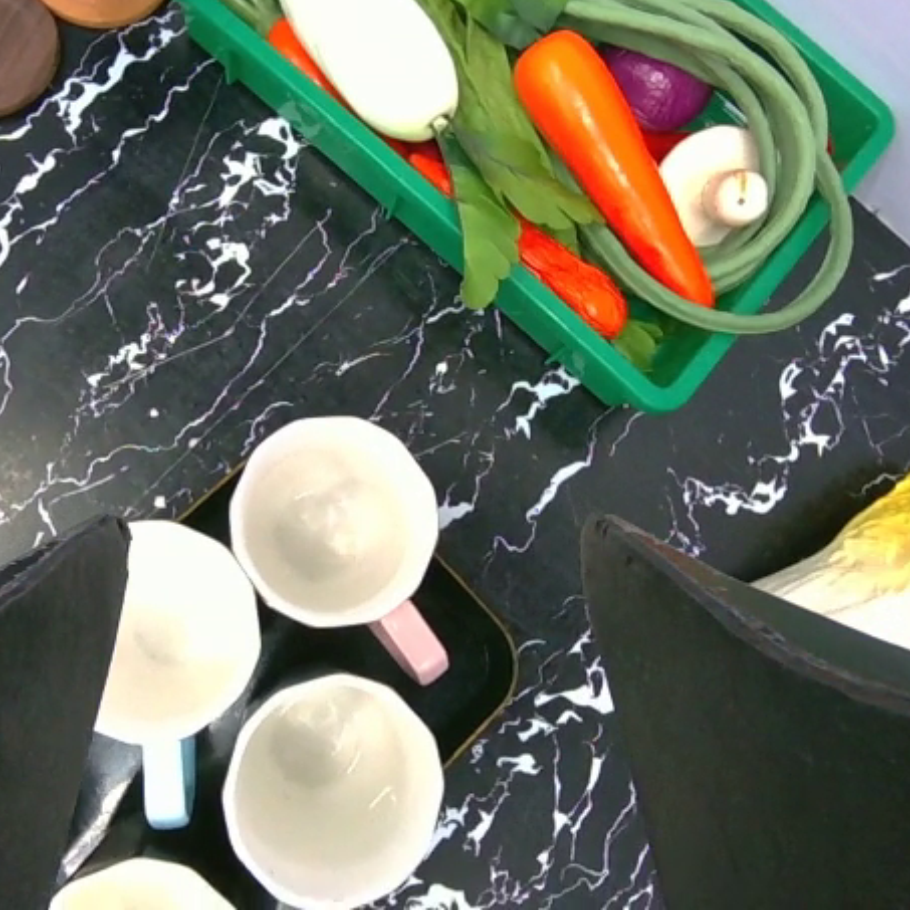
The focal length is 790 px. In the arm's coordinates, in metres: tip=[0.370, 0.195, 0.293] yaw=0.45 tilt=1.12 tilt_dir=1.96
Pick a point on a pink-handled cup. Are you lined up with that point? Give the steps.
Pink-handled cup: pixel (332, 517)
Spot straight below the gripper: (306, 591)
Error right in the picture ≈ 0.012 m
Error up in the picture ≈ 0.034 m
Picture right, in the arm's axes = (cos(yaw), sin(yaw)) = (cos(0.45), sin(0.45)) = (0.900, 0.435)
Picture up, in the arm's axes = (-sin(yaw), cos(yaw)) = (-0.435, 0.900)
Move = error right × picture right + error up × picture up = 0.012 × (0.900, 0.435) + 0.034 × (-0.435, 0.900) = (-0.004, 0.036) m
New position = tip + move = (0.370, 0.195) + (-0.004, 0.036) = (0.366, 0.231) m
Distance to move = √((-0.004)² + 0.036²) = 0.036 m
Lined up (within 0.02 m)? 0.036 ≥ 0.02, so no
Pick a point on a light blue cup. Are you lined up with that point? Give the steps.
Light blue cup: pixel (185, 653)
Spot straight below the gripper: (306, 591)
Error right in the picture ≈ -0.046 m
Error up in the picture ≈ -0.024 m
Picture right, in the arm's axes = (cos(yaw), sin(yaw)) = (cos(0.45), sin(0.45)) = (0.900, 0.435)
Picture up, in the arm's axes = (-sin(yaw), cos(yaw)) = (-0.435, 0.900)
Move = error right × picture right + error up × picture up = -0.046 × (0.900, 0.435) + (-0.024) × (-0.435, 0.900) = (-0.031, -0.042) m
New position = tip + move = (0.370, 0.195) + (-0.031, -0.042) = (0.339, 0.153) m
Distance to move = √((-0.031)² + (-0.042)²) = 0.052 m
Lined up (within 0.02 m)? 0.052 ≥ 0.02, so no
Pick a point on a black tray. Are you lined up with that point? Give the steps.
Black tray: pixel (463, 704)
Spot straight below the gripper: (306, 591)
Error right in the picture ≈ 0.088 m
Error up in the picture ≈ -0.052 m
Picture right, in the arm's axes = (cos(yaw), sin(yaw)) = (cos(0.45), sin(0.45)) = (0.900, 0.435)
Picture up, in the arm's axes = (-sin(yaw), cos(yaw)) = (-0.435, 0.900)
Move = error right × picture right + error up × picture up = 0.088 × (0.900, 0.435) + (-0.052) × (-0.435, 0.900) = (0.102, -0.009) m
New position = tip + move = (0.370, 0.195) + (0.102, -0.009) = (0.472, 0.186) m
Distance to move = √(0.102² + (-0.009)²) = 0.102 m
Lined up (within 0.02 m)? 0.102 ≥ 0.02, so no
